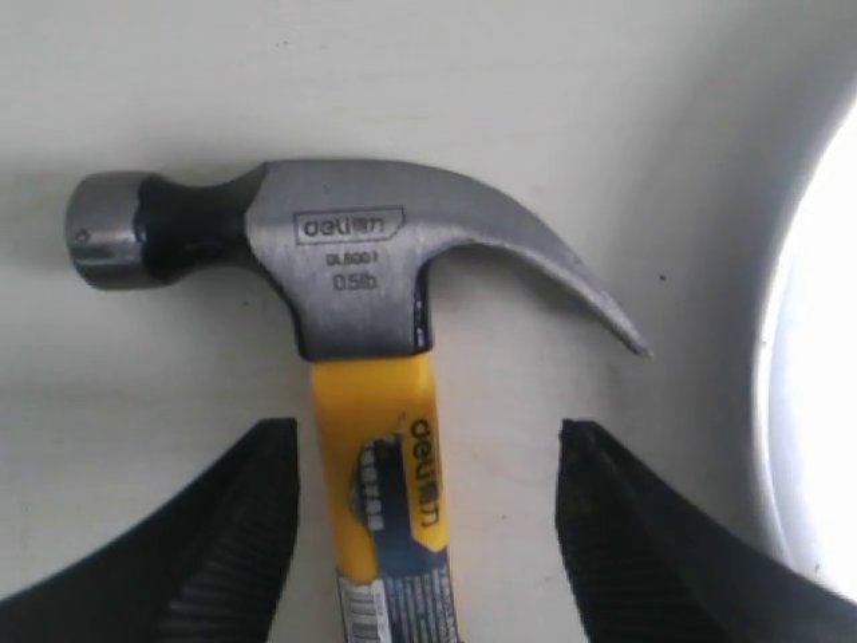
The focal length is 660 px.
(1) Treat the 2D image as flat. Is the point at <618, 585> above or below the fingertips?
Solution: below
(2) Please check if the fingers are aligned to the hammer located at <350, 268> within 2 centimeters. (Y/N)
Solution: N
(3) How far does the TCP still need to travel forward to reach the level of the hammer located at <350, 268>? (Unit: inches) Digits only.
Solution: 0.3
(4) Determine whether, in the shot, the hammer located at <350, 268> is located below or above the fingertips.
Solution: above
